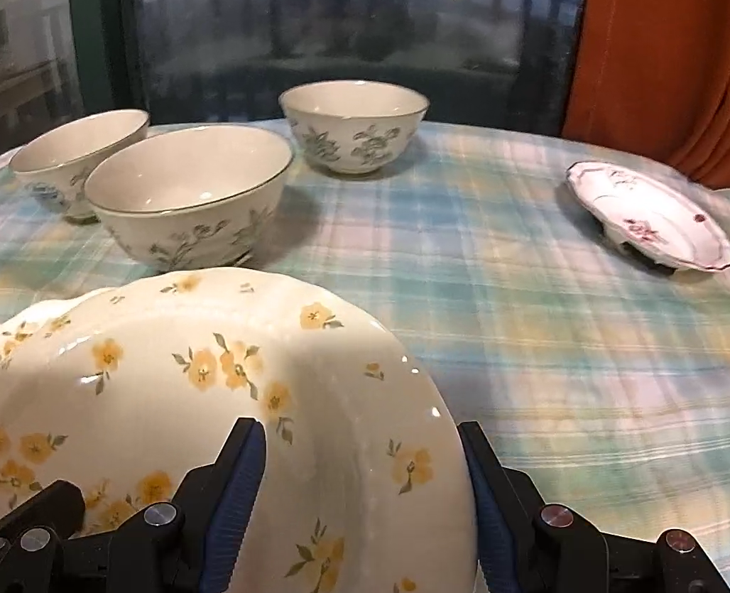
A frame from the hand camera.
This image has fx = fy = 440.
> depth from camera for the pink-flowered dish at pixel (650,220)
35.8 centimetres.
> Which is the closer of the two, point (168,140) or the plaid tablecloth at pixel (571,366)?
The plaid tablecloth at pixel (571,366).
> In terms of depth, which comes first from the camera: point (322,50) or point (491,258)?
Point (491,258).
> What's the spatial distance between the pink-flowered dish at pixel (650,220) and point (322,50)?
50.6 centimetres.
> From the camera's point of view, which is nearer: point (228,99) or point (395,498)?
Point (395,498).
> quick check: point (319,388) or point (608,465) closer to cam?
Point (319,388).
